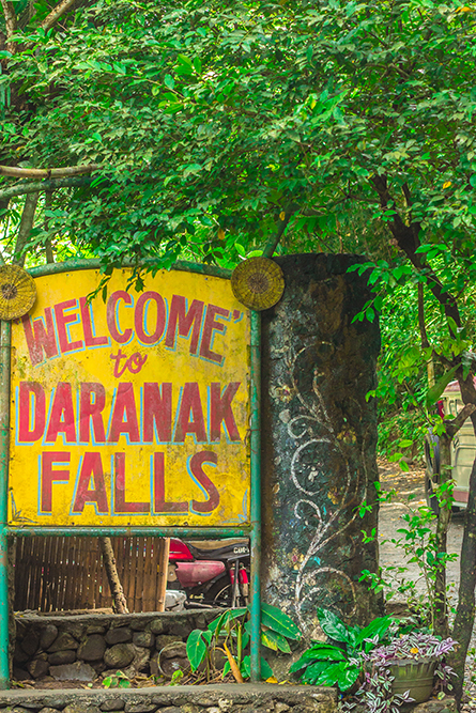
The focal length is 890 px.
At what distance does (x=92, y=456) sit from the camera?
557 cm

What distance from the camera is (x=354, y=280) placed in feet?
18.7

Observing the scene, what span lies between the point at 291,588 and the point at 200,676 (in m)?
0.87

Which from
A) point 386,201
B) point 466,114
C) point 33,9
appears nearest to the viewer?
point 466,114

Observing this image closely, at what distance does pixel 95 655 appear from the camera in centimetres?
659

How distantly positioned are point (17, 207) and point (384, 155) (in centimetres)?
532

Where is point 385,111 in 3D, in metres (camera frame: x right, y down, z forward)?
(0.77, -1.28, 4.55)

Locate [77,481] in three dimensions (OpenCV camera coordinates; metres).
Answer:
(-1.00, 0.78, 5.55)

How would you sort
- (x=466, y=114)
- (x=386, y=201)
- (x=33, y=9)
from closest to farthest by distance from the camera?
(x=466, y=114)
(x=386, y=201)
(x=33, y=9)

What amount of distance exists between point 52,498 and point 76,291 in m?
1.31

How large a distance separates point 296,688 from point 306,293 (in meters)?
2.38

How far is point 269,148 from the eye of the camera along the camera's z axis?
469cm

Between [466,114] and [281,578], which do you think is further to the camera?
[281,578]

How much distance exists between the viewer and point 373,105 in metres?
4.82

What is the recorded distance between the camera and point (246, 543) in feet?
32.3

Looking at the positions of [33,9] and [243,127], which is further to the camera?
[33,9]

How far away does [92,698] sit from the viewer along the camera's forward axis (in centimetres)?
539

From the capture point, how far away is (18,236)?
7.03 meters

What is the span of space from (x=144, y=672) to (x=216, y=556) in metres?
3.26

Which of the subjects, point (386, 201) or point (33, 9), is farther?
point (33, 9)

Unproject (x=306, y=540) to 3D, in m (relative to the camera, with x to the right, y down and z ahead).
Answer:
(0.43, 1.14, 5.55)

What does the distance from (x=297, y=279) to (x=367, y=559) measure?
1833 millimetres

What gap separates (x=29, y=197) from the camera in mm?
6762
